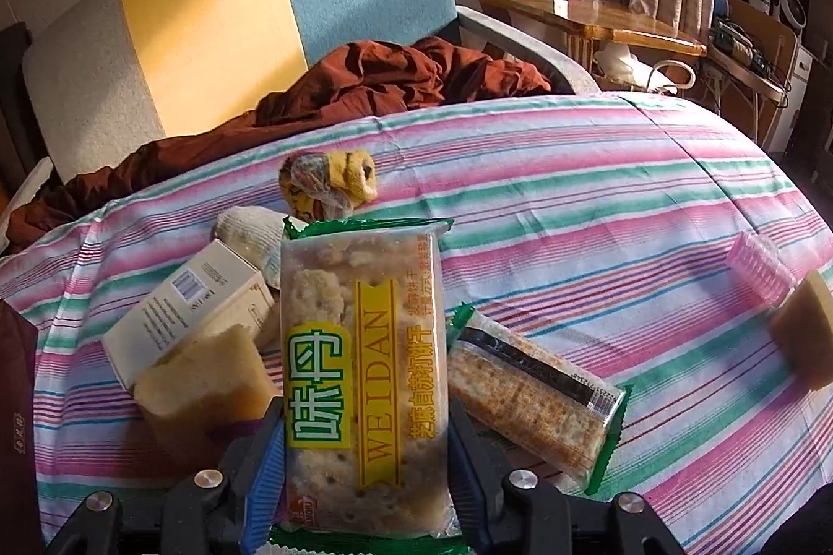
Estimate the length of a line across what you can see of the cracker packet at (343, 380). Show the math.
Real span ≈ 4.5 cm
Opposite edges: (284, 382), (446, 378)
Span in pixels = √((446 − 284)² + (382 − 378)²) = 162 px
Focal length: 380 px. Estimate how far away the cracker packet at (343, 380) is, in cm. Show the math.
Depth = focal length × real span ÷ span in pixels = 380 × 4.5 ÷ 162 = 10.6 cm
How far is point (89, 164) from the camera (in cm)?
77.9
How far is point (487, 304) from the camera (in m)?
0.223
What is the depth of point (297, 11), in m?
0.646
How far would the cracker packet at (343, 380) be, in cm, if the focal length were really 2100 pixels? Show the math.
Depth = focal length × real span ÷ span in pixels = 2100 × 4.5 ÷ 162 = 58.3 cm
